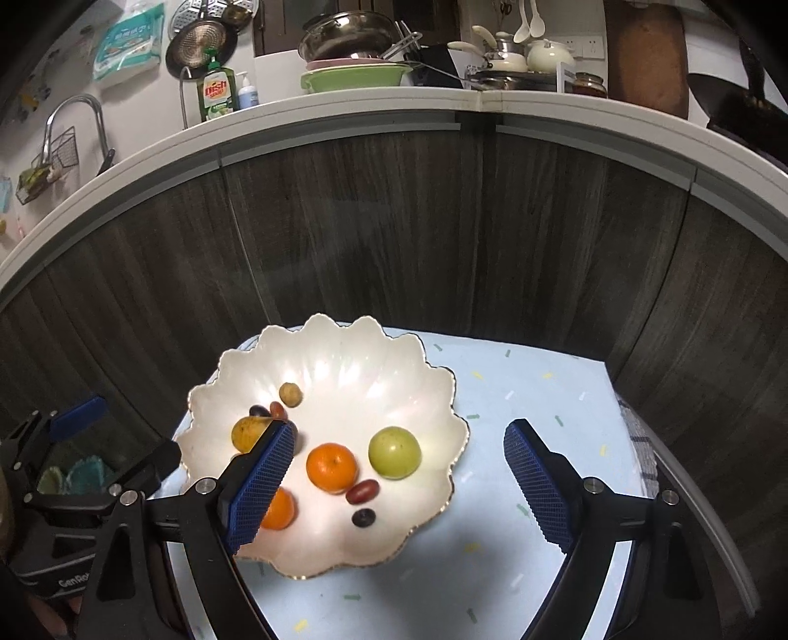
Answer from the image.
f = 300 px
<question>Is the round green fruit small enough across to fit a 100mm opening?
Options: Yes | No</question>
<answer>Yes</answer>
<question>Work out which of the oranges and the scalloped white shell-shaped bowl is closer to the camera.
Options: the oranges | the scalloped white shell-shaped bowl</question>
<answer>the oranges</answer>
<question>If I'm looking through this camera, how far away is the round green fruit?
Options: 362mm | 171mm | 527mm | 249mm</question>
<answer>249mm</answer>
